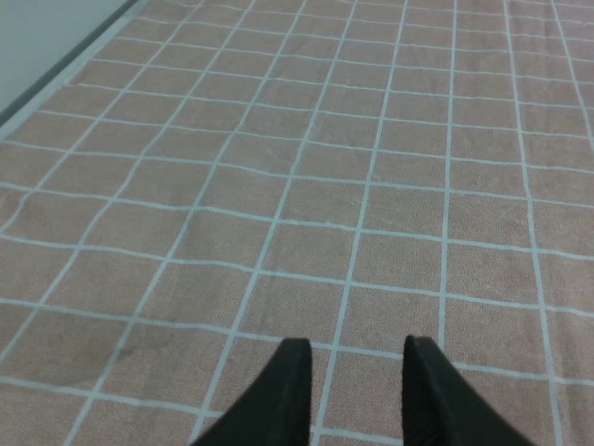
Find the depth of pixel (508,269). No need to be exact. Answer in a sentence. Pixel (508,269) sits 29cm from the camera.
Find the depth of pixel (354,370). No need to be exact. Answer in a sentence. Pixel (354,370) sits 25cm from the camera.
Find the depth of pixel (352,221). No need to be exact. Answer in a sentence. Pixel (352,221) sits 32cm from the camera.
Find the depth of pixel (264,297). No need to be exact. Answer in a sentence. Pixel (264,297) sits 28cm from the camera.
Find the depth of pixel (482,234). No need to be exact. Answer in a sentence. Pixel (482,234) sits 31cm from the camera.
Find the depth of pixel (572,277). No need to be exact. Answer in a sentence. Pixel (572,277) sits 29cm from the camera.
